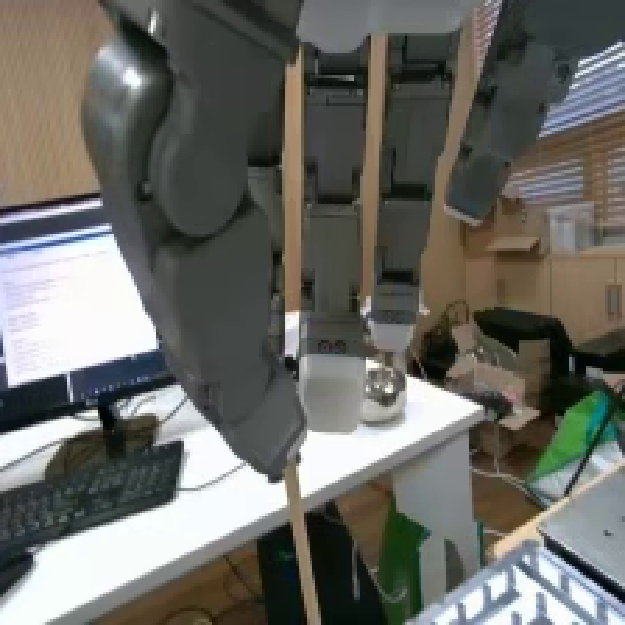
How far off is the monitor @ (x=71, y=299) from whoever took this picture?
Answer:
76.6cm from the camera.
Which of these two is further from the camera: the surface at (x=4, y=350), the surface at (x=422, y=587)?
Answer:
Farther: the surface at (x=422, y=587)
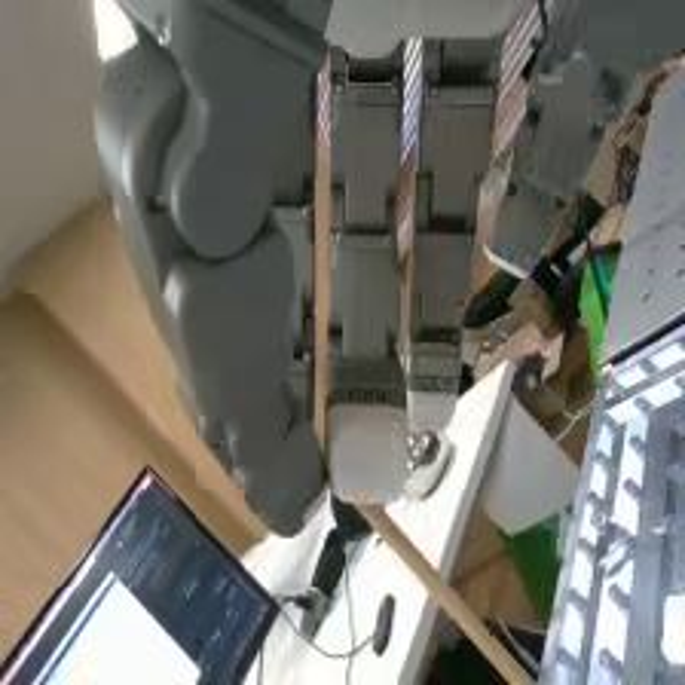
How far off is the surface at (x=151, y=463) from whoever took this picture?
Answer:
236.8cm from the camera.
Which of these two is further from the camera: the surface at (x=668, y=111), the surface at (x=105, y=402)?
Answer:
Farther: the surface at (x=105, y=402)
